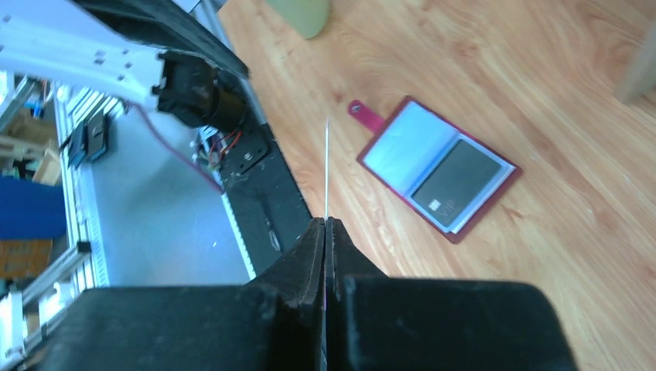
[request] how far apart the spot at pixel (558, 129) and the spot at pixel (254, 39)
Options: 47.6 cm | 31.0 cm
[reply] 47.6 cm
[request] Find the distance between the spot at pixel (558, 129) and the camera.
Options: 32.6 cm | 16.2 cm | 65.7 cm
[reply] 32.6 cm
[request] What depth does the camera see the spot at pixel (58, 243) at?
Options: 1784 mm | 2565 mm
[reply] 2565 mm
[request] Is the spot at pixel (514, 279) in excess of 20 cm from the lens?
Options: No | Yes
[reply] Yes
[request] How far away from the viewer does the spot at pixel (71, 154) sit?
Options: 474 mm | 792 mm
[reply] 792 mm
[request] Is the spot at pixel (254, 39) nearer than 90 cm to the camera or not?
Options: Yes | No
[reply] Yes
